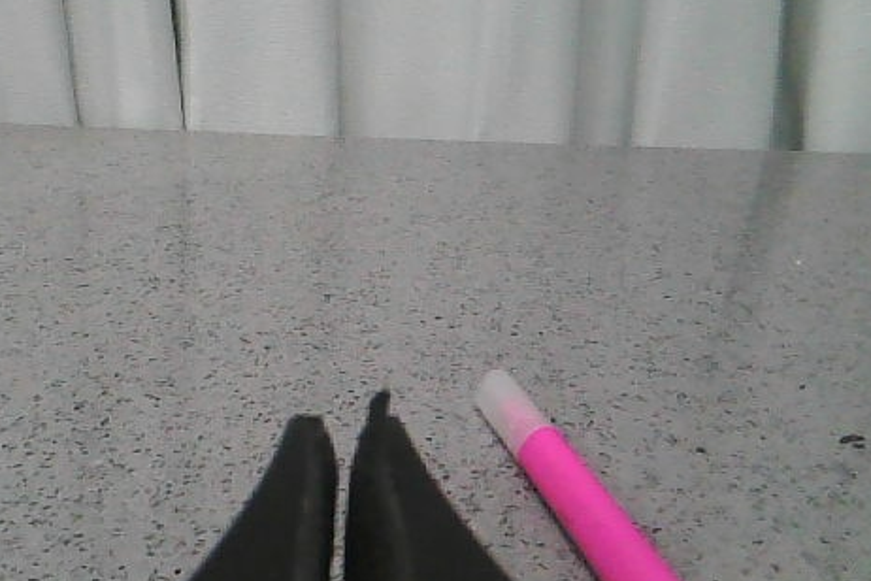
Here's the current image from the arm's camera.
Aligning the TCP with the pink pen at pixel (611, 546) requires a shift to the right.
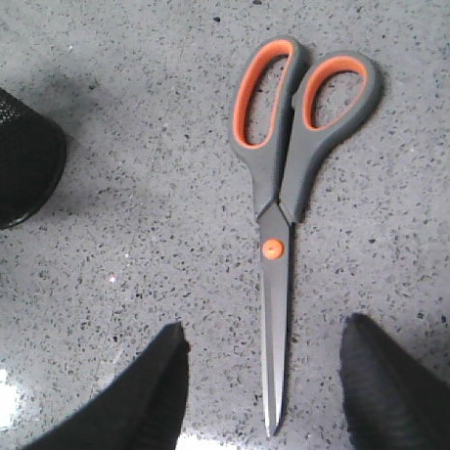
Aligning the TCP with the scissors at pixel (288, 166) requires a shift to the right.
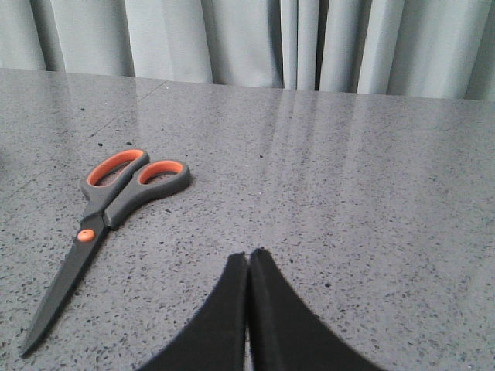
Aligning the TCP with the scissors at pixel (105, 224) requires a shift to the left.
